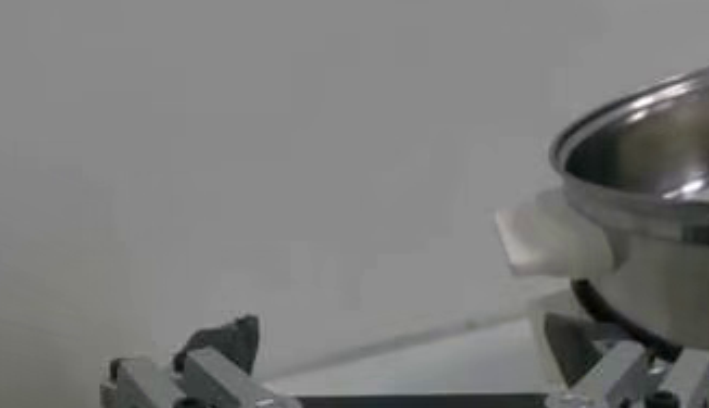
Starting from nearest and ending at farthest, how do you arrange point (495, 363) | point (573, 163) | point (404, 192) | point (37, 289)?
1. point (573, 163)
2. point (495, 363)
3. point (404, 192)
4. point (37, 289)

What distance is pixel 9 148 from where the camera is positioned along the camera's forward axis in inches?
26.82

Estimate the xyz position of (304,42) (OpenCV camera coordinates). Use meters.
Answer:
(-0.045, -0.146, 0.637)

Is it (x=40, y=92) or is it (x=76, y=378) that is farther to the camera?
(x=76, y=378)

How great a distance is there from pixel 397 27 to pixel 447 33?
45 millimetres

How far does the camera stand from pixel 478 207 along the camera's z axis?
0.672 m

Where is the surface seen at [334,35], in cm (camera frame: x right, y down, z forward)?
(-1.7, -15.1, 63.3)

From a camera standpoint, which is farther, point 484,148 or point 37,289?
point 37,289

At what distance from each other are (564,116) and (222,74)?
0.315 m

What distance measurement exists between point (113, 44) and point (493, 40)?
34.5cm

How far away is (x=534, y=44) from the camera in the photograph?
0.626m

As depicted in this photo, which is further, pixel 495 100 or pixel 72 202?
pixel 72 202

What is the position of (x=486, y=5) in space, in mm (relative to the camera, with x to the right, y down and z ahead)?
(117, -175, 619)

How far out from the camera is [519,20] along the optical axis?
62.1 cm

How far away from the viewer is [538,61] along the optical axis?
63.0cm

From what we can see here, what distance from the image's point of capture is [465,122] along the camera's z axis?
64.9cm

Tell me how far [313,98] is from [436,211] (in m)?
0.157

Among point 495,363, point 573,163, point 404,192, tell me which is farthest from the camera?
point 404,192

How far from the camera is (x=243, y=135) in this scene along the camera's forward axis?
2.180 feet

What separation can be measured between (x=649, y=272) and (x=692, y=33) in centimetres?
40.8

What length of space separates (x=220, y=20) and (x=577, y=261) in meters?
0.430

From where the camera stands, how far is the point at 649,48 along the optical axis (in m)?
0.622

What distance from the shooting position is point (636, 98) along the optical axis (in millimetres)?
446
